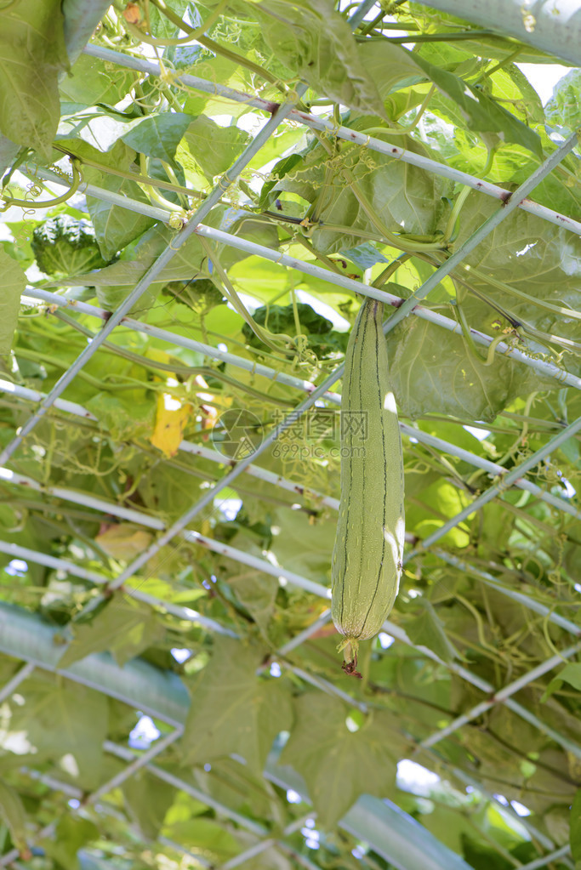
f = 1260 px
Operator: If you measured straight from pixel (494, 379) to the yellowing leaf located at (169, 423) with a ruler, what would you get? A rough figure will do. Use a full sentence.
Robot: Going straight from pixel (494, 379) to the yellowing leaf located at (169, 423) covers 45 centimetres.
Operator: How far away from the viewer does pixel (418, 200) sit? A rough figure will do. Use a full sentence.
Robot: Pixel (418, 200) sits 130 centimetres from the camera.
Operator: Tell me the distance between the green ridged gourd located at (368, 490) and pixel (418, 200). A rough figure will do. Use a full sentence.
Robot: In the real scene, the green ridged gourd located at (368, 490) and pixel (418, 200) are separated by 33 centimetres, point to point.
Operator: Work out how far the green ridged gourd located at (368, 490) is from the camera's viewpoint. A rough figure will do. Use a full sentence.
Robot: The range from the camera to the green ridged gourd located at (368, 490) is 116 centimetres.
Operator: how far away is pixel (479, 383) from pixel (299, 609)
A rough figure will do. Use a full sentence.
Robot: The segment joining pixel (299, 609) and pixel (479, 383) has a length of 69 centimetres.
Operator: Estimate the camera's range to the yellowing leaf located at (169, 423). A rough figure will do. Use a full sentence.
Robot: In this image, the depth of the yellowing leaf located at (169, 423) is roughly 165 centimetres.
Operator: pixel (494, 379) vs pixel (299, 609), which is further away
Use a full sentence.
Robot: Given pixel (494, 379) and pixel (299, 609), the farther one from the lens is pixel (299, 609).
